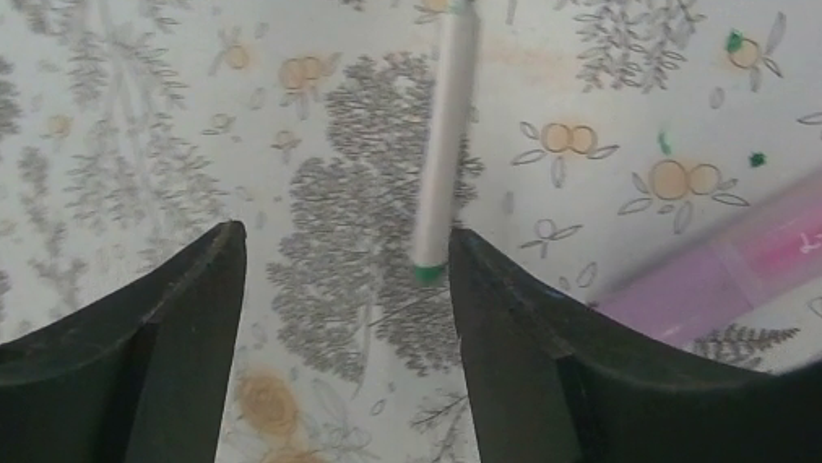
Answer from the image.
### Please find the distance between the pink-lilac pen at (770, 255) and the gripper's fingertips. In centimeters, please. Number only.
12.4

